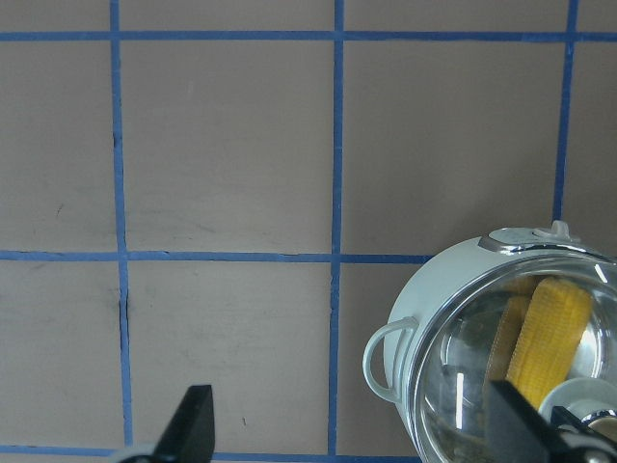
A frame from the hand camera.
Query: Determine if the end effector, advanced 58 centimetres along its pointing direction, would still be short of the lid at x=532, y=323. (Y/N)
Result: N
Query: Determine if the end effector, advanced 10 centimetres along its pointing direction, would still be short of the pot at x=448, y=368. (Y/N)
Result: Y
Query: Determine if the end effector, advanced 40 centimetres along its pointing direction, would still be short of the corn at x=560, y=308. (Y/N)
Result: N
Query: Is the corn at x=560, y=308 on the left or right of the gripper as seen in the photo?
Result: Right, no doubt.
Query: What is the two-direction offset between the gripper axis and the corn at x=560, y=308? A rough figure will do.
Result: You'd move 21 centimetres right and 4 centimetres down.
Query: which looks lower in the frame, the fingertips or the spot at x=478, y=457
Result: The spot at x=478, y=457 is lower in the frame.
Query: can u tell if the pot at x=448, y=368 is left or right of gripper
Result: I'm going with right.
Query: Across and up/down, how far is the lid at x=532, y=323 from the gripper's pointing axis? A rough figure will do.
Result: It's 19 centimetres right and 5 centimetres down in the gripper's frame.
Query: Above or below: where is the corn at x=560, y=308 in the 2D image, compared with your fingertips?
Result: The corn at x=560, y=308 appears above the fingertips in the 2D image.
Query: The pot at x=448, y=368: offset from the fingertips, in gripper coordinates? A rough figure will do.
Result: The TCP reaches the pot at x=448, y=368 after a tool-frame translation of 13 centimetres right, 11 centimetres down and 29 centimetres forward.
